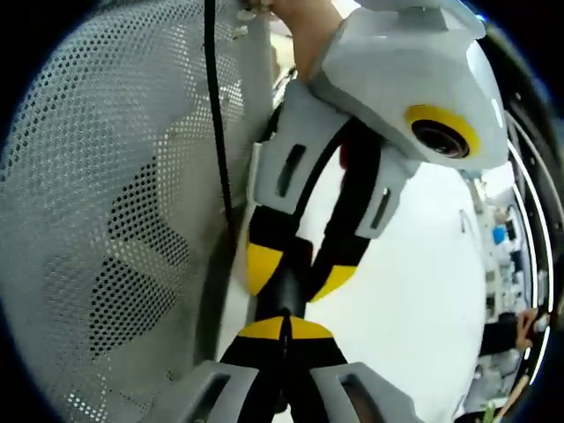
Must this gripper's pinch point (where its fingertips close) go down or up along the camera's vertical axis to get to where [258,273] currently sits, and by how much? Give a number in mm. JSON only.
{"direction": "up", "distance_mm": 29}

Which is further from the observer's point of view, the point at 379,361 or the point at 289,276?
the point at 379,361

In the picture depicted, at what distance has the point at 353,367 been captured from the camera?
0.158ft

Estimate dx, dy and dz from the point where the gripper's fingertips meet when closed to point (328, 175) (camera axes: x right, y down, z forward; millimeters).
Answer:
(38, -113, 69)

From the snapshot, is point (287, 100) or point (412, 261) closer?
point (287, 100)

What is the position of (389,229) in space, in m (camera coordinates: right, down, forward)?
(0.136, 0.002, 0.213)

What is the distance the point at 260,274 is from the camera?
0.107m

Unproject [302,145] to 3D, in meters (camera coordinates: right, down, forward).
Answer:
(0.009, -0.036, 0.076)

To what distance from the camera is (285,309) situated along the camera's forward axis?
0.121 metres

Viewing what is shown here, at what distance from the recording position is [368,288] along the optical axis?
17.4 cm

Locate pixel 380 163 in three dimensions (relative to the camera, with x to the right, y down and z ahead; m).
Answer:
(0.052, -0.035, 0.086)

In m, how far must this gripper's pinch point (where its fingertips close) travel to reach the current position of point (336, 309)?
0.049

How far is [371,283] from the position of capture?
7.00 inches

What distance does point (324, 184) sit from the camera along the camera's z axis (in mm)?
190

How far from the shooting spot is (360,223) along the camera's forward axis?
3.98 inches

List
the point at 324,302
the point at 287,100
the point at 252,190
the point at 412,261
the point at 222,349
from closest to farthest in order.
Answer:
the point at 287,100 → the point at 252,190 → the point at 222,349 → the point at 324,302 → the point at 412,261

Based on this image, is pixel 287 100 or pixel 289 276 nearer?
pixel 287 100

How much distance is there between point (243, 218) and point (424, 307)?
0.286m

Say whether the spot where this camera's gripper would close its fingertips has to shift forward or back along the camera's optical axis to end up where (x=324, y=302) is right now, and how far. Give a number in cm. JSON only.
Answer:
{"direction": "forward", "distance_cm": 2.4}

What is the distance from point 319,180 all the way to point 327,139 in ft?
0.379

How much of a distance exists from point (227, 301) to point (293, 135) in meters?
0.114

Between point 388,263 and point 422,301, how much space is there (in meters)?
0.110

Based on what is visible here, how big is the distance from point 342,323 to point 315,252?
0.242 ft

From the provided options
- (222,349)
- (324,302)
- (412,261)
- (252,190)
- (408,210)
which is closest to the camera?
(252,190)

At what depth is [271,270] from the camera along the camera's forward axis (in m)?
0.106

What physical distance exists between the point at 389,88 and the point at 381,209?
0.077 meters

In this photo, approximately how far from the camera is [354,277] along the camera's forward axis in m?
0.171
